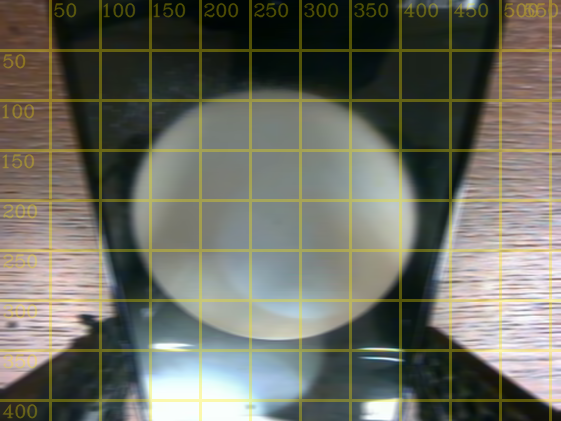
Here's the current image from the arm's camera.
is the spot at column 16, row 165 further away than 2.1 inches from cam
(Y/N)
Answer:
Y
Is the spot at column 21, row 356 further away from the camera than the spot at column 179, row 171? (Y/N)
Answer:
Y
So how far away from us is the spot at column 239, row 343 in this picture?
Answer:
3.4 inches
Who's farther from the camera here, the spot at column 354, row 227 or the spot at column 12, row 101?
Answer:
the spot at column 12, row 101
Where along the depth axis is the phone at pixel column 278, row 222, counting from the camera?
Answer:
3.0 inches
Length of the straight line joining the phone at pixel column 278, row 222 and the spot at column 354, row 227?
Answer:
0.6 inches
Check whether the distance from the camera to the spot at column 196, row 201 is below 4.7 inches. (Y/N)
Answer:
Y
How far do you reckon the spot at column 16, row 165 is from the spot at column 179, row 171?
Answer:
2.6 inches
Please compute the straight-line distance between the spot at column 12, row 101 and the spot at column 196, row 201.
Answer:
2.6 inches
